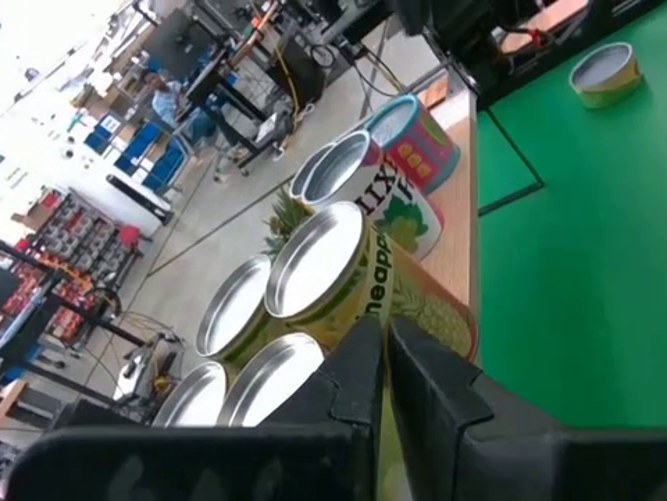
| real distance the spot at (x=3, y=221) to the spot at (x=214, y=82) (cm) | 251.4 |
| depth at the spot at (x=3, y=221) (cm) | 443.2 |
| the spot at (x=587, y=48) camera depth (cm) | 55.8 |
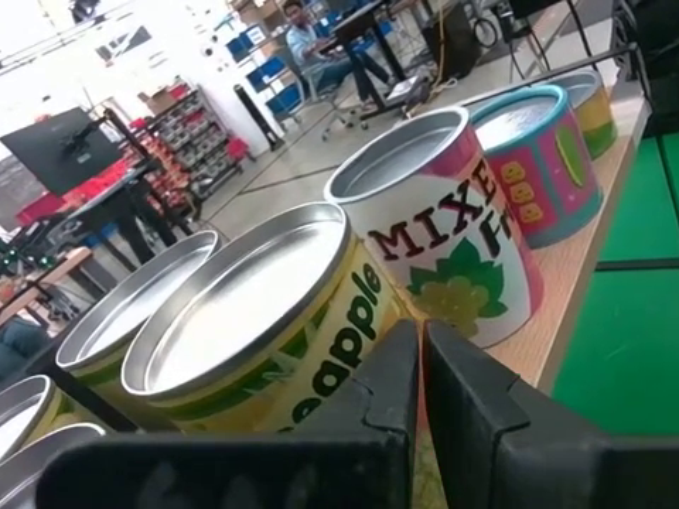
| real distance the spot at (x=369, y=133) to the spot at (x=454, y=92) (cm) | 81.7 |
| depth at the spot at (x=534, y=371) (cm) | 16.4 |
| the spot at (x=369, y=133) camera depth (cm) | 410.4 |
